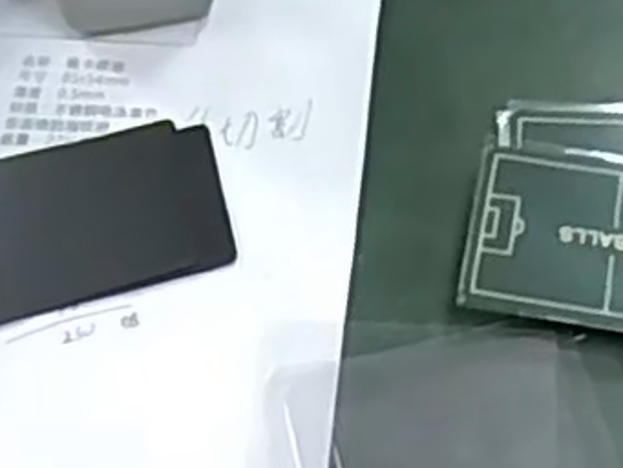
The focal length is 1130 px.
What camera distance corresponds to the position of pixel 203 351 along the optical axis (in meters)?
0.346

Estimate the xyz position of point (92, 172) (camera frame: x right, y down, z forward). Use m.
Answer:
(-0.072, -0.020, 0.379)

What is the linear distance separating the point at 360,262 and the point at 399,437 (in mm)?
56

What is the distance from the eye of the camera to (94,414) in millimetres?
340

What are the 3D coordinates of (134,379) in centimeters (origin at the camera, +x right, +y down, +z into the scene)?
(-5.3, 4.3, 34.4)

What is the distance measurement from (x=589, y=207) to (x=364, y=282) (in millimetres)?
72

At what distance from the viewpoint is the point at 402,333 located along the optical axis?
0.341 meters

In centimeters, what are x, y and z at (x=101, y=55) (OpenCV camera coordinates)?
(-7.3, -6.3, 40.3)

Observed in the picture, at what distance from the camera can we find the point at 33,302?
0.358 m

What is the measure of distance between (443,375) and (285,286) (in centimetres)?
5.6

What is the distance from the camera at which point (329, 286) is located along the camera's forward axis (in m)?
0.349

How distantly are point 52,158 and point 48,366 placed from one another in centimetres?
7.5

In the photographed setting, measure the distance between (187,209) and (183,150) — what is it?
0.023 meters

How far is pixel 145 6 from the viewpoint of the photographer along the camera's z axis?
39.1 centimetres

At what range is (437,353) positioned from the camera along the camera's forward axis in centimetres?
33.8

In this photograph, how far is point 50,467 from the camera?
1.090ft

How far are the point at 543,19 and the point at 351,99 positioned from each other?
0.242ft

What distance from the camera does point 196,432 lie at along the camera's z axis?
33.4cm
